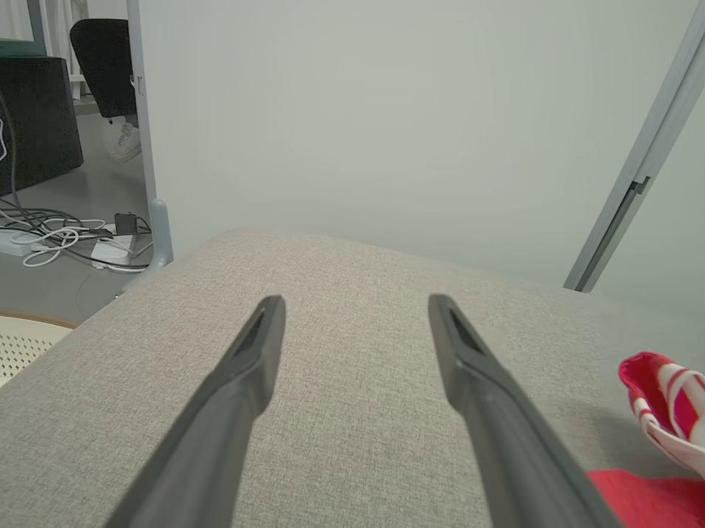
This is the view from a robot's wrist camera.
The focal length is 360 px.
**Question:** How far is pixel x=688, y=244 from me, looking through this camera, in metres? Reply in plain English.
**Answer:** That's 0.683 m.

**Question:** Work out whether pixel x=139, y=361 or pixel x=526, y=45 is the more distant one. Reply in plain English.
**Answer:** Pixel x=526, y=45, it's more distant.

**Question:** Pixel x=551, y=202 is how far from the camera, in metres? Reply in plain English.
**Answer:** 0.695 m, roughly.

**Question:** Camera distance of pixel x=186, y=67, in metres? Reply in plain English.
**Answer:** Looks like 0.713 m.

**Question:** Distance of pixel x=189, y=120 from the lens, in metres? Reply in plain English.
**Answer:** The depth is 0.764 m.

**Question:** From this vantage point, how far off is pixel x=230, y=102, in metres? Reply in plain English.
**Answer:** The camera is 0.728 m from pixel x=230, y=102.

